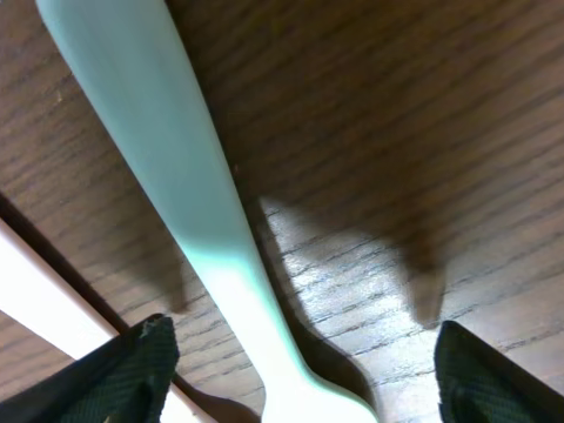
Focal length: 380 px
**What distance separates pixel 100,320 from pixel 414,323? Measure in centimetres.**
8.6

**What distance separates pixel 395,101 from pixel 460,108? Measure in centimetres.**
1.3

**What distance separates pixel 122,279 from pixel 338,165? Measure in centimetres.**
6.5

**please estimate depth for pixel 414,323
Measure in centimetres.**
10.0

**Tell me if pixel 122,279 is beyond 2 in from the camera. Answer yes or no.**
yes

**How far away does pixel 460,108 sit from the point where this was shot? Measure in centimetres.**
7.6

